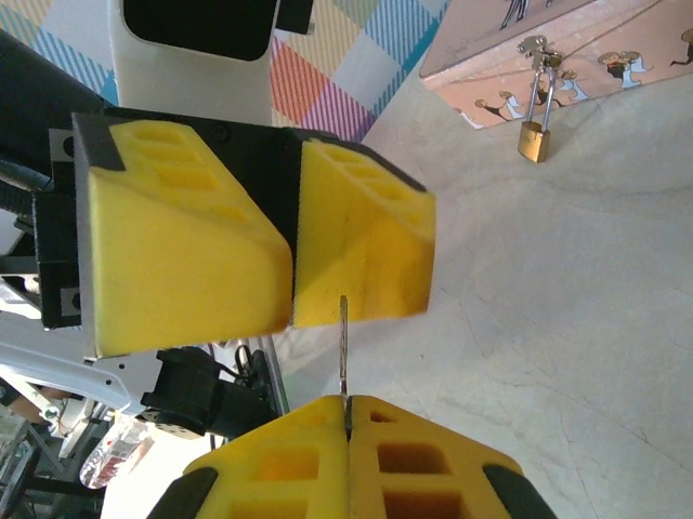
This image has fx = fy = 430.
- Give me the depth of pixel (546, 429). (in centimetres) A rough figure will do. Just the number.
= 26
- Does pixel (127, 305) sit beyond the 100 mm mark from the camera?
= no
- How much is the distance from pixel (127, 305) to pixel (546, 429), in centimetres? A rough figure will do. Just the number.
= 27
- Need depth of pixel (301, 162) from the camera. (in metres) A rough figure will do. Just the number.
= 0.13
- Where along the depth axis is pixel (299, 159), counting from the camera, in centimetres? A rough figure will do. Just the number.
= 13
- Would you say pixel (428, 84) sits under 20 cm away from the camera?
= no
